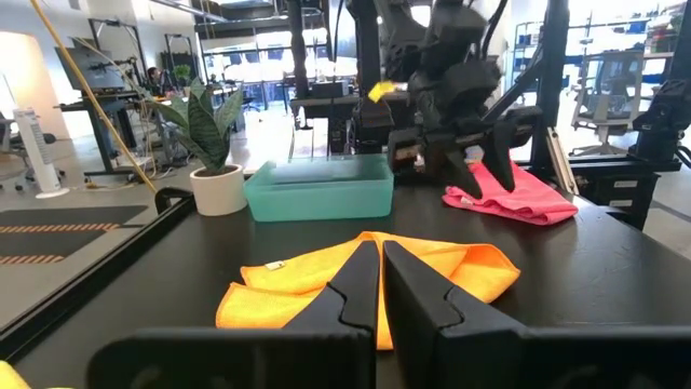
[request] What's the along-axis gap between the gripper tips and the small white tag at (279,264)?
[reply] around 29.4 cm
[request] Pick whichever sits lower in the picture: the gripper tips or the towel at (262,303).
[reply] the towel at (262,303)
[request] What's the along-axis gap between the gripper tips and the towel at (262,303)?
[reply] around 21.4 cm
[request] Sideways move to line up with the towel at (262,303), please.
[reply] 10.2 cm left
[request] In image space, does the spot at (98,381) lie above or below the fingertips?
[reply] below
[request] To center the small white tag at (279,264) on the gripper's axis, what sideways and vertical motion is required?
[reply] 10.0 cm left; 17.6 cm down
